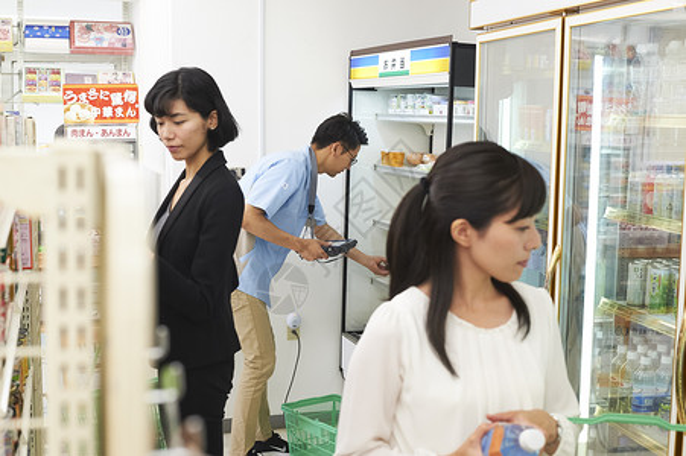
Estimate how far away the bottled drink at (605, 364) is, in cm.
325.8
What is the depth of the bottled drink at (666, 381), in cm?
301.0
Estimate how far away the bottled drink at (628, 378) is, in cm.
314.8
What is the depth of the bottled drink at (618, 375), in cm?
319.7
